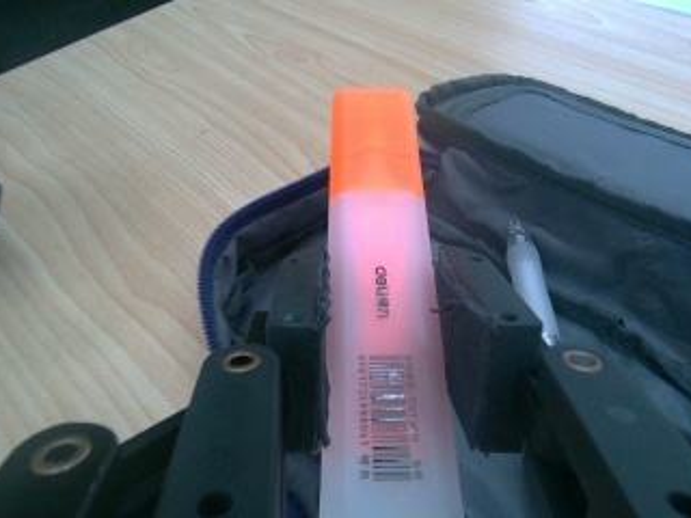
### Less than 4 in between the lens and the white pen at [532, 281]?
No

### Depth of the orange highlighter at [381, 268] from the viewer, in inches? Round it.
4 in

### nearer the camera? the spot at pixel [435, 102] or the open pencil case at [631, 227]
The open pencil case at [631, 227]

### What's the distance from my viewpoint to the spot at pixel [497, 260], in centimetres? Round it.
19 cm

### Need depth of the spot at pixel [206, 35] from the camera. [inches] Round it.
14 in

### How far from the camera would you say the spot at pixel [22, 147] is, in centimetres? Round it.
28 cm

